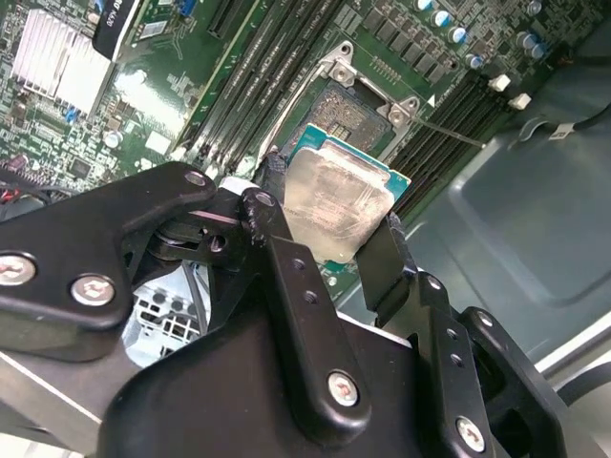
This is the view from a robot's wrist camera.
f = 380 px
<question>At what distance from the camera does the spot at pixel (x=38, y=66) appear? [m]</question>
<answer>0.211 meters</answer>
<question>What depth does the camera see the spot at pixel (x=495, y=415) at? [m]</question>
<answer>0.097 meters</answer>
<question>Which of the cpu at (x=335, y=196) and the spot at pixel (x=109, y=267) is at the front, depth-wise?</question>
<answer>The spot at pixel (x=109, y=267)</answer>
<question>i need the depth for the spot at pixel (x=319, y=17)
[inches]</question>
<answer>8.4 inches</answer>
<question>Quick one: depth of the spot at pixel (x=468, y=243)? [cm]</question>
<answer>23.7 centimeters</answer>
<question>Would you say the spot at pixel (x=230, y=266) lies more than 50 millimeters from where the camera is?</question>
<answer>Yes</answer>
